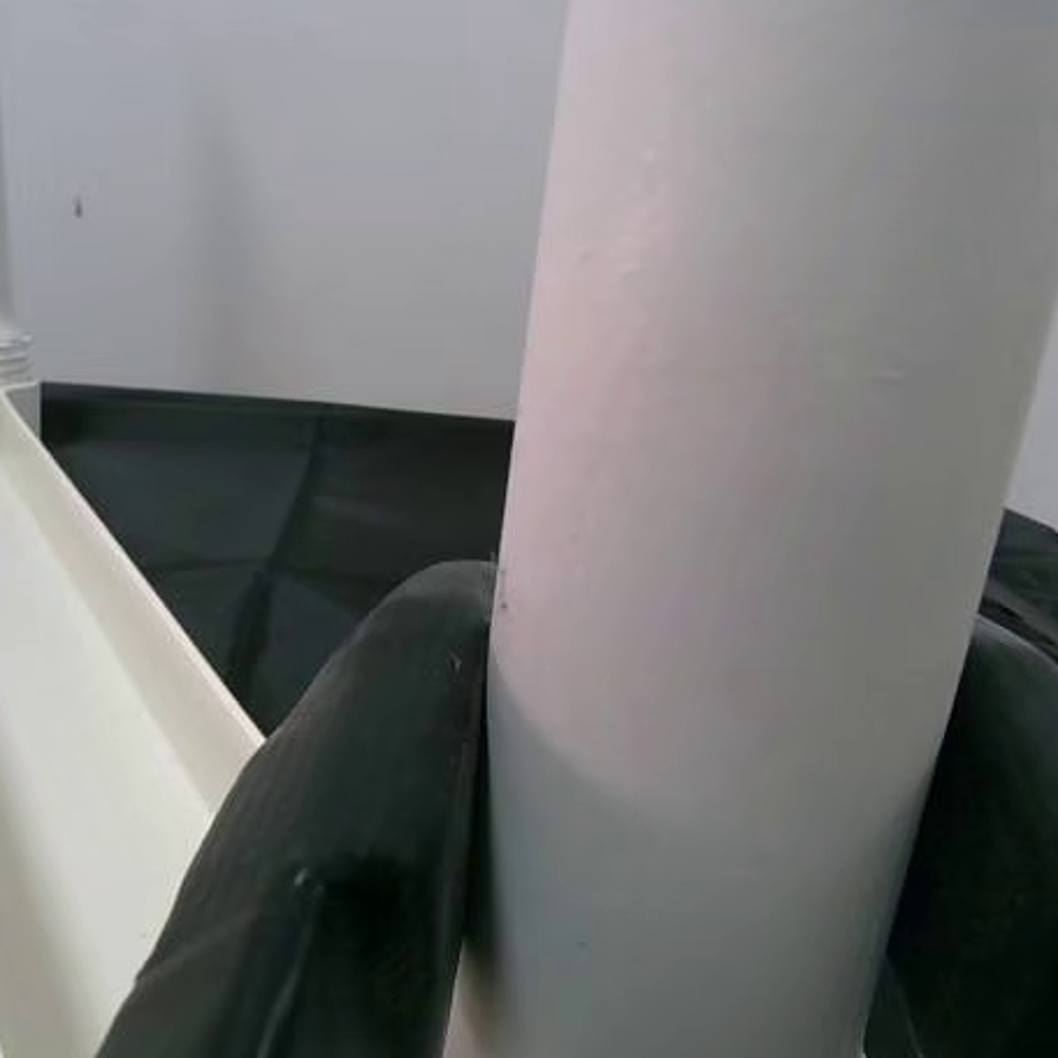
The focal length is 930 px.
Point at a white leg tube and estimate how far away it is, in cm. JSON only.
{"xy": [815, 191], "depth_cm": 5.6}
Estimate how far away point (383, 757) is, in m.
0.06
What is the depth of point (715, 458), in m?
0.06
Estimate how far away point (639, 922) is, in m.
0.07
